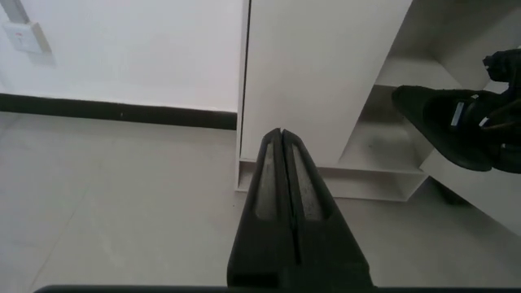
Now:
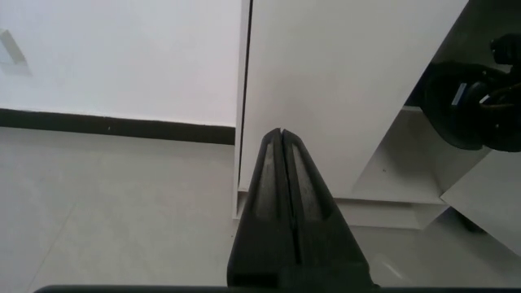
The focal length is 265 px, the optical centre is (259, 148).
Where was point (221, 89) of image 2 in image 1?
[224, 77]
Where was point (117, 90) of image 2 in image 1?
[131, 78]
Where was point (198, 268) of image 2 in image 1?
[205, 231]
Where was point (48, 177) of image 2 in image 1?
[67, 156]
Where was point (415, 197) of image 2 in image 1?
[396, 167]
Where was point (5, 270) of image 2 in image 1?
[34, 232]
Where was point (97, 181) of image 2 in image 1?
[111, 159]
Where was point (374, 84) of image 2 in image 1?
[352, 56]
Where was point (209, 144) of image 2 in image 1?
[212, 128]
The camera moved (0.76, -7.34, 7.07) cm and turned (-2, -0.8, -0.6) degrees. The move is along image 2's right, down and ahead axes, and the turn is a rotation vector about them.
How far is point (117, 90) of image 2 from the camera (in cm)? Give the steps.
Match in image 1: (131, 78)
Lens distortion: small
Without the rotation = (131, 78) rotated by (2, 0.8, 0.6) degrees = (135, 67)
Parallax in y = 67 - 90 = -23 px
Pixels from centre = 67 - 148 = -81 px
Depth = (focal length * move down - pixels from centre * move ahead) / parallax = (265 * (-7.34) - (-81) * 7.07) / (-23) = (-1945.1 - (-572.67)) / (-23) = -1372.43 / (-23) = 59.7 cm
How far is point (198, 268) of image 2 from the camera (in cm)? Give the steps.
Match in image 1: (205, 231)
Lens distortion: small
Without the rotation = (205, 231) rotated by (2, 0.8, 0.6) degrees = (209, 220)
Parallax in y = 220 - 268 = -48 px
Pixels from centre = 220 - 148 = 72 px
Depth = (focal length * move down - pixels from centre * move ahead) / parallax = (265 * (-7.34) - 72 * 7.07) / (-48) = (-1945.1 - 509.04) / (-48) = -2454.14 / (-48) = 51.1 cm
